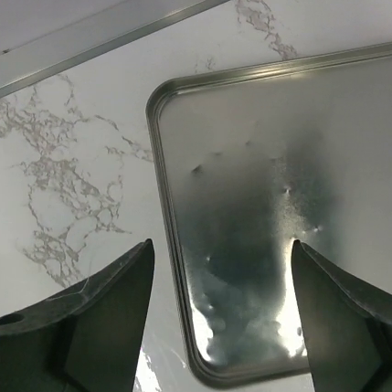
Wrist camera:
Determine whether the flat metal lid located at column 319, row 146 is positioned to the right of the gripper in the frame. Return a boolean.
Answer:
True
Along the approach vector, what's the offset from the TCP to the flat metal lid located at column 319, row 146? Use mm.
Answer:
90
